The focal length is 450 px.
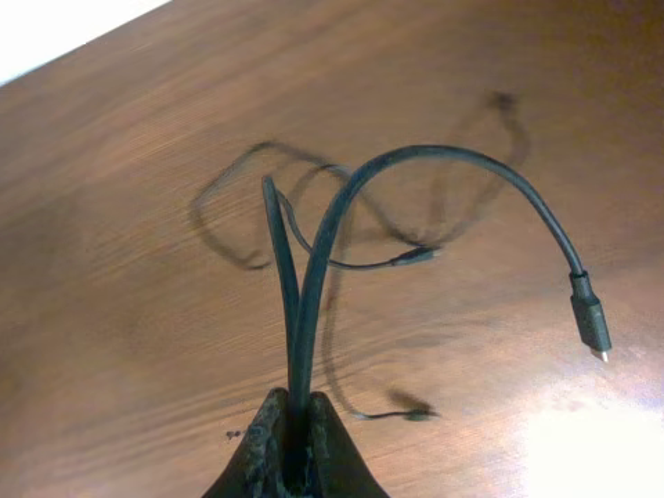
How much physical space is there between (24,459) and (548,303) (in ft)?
1.70

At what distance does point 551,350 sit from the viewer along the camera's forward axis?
1.290ft

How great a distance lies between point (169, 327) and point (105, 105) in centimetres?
24.4

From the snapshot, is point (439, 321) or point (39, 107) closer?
point (439, 321)

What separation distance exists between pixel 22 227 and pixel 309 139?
1.036 feet

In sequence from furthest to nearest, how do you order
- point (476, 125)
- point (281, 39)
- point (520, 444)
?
point (281, 39) → point (476, 125) → point (520, 444)

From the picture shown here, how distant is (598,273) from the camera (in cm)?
39.7

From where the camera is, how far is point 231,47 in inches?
17.76

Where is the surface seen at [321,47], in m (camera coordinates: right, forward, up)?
(-0.011, 0.442, 0.199)

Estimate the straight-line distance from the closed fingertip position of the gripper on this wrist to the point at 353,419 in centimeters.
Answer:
32.9

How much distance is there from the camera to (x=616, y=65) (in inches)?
16.31

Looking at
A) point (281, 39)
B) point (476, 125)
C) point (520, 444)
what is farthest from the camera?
point (281, 39)

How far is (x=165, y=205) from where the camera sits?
1.439 feet

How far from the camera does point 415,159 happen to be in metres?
0.42

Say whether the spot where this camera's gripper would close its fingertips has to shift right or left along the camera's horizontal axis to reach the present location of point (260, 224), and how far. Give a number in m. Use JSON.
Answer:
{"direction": "left", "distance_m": 0.062}

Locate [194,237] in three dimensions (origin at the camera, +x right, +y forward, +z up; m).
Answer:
(-0.135, 0.432, 0.011)

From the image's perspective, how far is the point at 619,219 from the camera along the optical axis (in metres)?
0.40

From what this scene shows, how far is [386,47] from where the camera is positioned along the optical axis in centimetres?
43.6

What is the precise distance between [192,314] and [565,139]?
1.238 ft

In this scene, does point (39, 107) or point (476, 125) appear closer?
point (476, 125)

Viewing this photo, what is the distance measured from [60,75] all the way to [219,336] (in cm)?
33.5

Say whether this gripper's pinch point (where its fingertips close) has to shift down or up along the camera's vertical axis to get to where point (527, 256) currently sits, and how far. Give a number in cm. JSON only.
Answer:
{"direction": "up", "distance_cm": 2.8}

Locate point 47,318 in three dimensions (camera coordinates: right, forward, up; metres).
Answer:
(-0.290, 0.437, -0.071)

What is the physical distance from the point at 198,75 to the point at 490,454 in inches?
17.69

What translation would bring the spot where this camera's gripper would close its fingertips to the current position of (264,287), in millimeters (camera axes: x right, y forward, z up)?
(-57, 326, -1)

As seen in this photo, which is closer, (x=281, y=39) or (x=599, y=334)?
(x=599, y=334)

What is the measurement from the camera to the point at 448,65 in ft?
1.40
